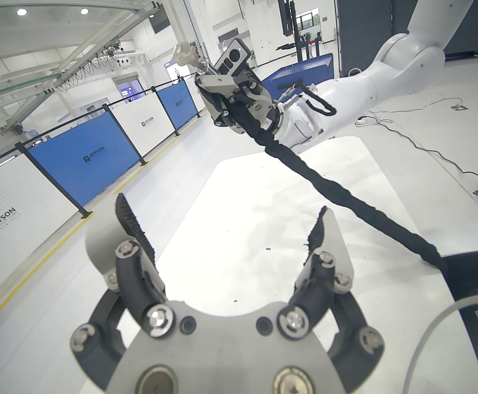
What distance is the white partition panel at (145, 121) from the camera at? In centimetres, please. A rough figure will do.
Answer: 365
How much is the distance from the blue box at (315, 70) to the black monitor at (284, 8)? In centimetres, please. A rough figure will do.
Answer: 138
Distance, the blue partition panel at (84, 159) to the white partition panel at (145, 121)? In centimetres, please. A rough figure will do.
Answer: 158
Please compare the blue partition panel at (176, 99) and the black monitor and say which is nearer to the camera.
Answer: black monitor
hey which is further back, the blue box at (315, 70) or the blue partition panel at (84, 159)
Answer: blue partition panel
